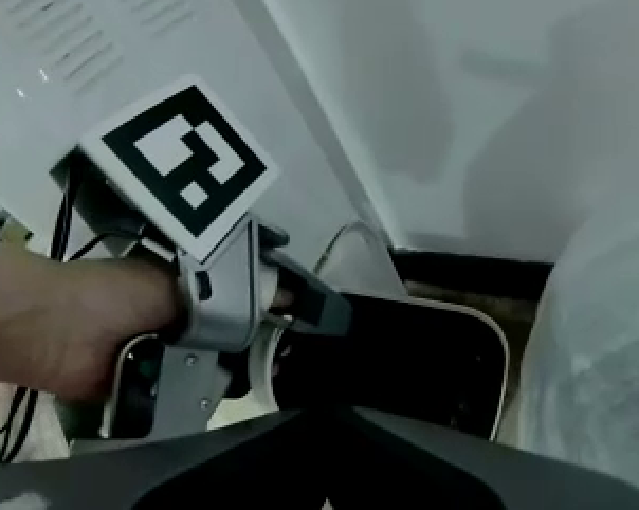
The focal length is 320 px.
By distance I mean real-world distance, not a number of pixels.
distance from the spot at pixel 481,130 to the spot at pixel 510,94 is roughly 50 mm
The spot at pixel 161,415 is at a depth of 121 mm.
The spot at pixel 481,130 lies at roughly 283 mm from the camera.
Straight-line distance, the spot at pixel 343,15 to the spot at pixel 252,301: 276 mm.
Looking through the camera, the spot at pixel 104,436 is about 111 mm away.
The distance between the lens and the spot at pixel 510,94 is 238 mm.
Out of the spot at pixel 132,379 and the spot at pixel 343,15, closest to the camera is the spot at pixel 132,379.
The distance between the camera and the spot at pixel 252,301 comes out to 132 mm.
